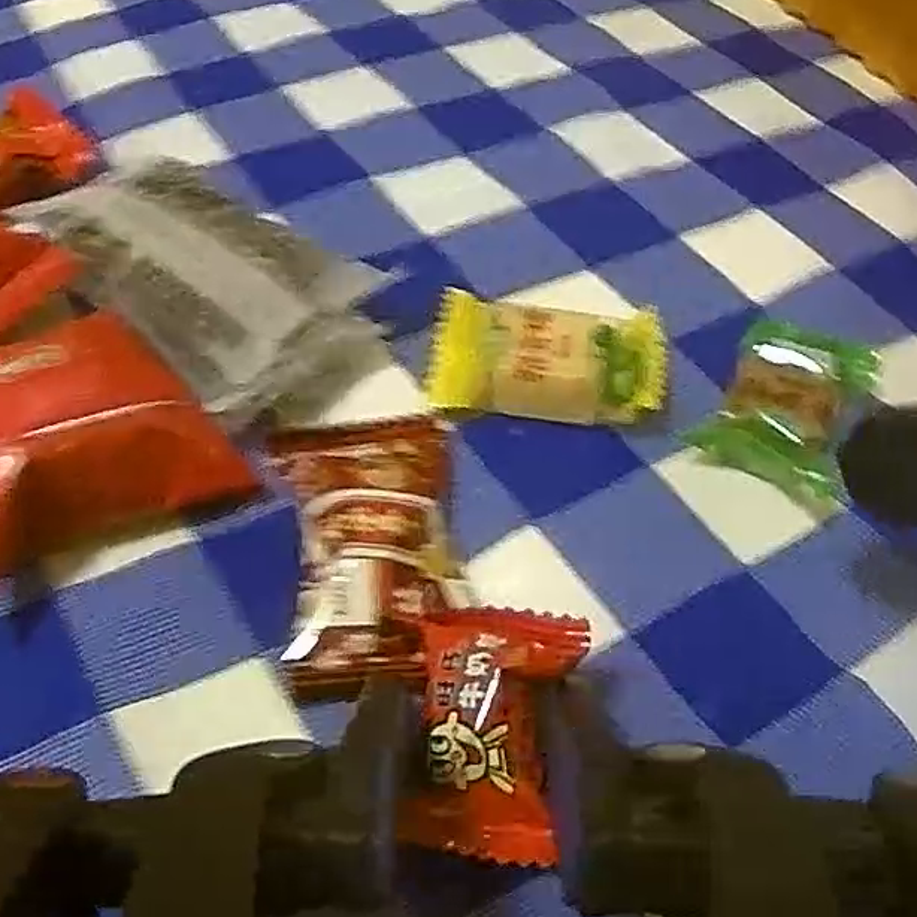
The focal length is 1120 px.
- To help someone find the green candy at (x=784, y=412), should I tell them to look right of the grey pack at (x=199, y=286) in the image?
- Yes
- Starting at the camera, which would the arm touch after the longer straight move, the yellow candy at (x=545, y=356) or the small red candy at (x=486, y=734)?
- The yellow candy
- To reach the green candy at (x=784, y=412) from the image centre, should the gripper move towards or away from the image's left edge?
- Away from
